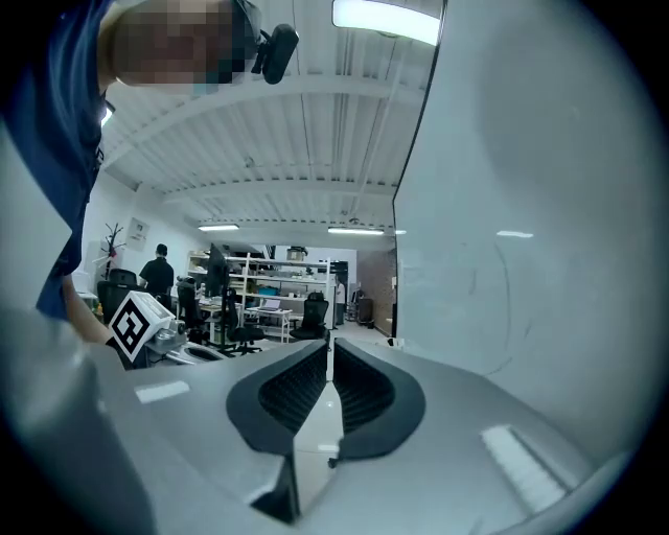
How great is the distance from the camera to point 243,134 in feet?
3.851

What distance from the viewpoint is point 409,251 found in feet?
1.837

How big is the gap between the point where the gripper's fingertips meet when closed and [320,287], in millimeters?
3209

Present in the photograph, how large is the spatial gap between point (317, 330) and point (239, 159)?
2.525m

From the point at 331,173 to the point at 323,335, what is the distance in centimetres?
231.6

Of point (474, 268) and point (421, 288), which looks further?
point (421, 288)

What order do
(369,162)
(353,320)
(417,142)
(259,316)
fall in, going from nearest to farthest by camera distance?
(417,142), (369,162), (259,316), (353,320)

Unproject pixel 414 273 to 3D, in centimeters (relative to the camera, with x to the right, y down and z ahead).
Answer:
(27.3, 2.8, 50.4)

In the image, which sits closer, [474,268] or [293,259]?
[474,268]

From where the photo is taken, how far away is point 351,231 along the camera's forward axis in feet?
8.772

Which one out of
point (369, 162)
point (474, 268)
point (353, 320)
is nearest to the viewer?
point (474, 268)

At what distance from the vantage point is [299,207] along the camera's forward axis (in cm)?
255.7

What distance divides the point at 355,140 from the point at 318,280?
7.607 feet

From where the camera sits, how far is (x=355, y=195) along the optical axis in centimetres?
199.5

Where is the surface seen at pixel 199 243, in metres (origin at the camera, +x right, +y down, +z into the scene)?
(-2.983, -0.468, 2.847)

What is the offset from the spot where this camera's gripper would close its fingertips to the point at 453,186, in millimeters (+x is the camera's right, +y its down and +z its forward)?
(251, -215, 153)

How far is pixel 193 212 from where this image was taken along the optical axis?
2.418 m

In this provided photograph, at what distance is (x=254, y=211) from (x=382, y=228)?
2480 mm

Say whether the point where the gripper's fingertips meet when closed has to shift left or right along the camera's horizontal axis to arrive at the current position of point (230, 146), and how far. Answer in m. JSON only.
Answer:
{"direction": "left", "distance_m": 1.124}

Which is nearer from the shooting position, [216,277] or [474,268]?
[474,268]

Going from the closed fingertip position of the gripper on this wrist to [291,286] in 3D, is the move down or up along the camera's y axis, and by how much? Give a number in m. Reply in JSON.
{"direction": "down", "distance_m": 0.401}

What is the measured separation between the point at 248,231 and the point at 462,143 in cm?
366.8

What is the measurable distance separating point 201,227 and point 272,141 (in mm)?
2426

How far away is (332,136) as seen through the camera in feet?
4.187

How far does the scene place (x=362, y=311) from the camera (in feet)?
13.553

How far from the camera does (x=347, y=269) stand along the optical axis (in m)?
4.281

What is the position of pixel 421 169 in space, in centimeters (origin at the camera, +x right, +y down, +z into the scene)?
(26.7, -29.2, 40.4)
